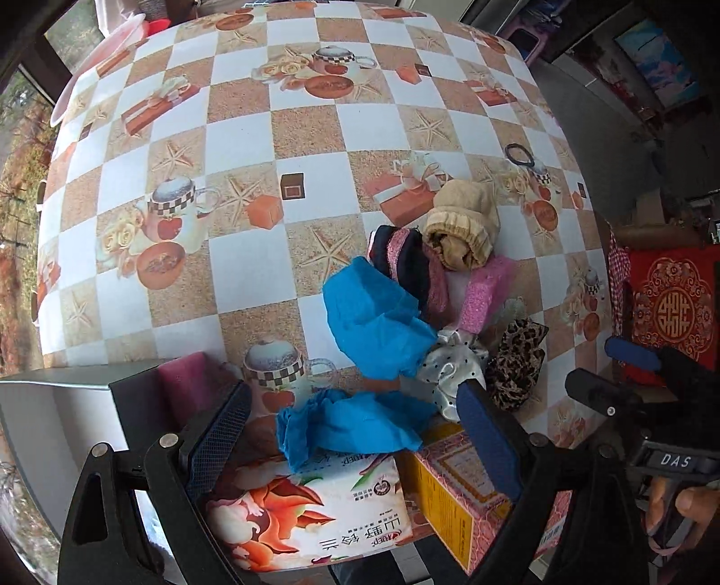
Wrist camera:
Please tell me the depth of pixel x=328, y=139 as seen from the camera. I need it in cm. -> 22.3 cm
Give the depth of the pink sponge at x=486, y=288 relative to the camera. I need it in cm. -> 18.3 cm
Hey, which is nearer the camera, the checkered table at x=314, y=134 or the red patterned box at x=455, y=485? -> The red patterned box
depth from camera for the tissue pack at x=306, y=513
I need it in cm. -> 14.8 cm
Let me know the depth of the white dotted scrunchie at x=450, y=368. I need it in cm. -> 19.7 cm
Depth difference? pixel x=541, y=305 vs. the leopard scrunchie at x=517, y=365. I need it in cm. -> 9.2 cm
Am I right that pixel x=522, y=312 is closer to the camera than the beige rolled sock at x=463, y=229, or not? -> Nope
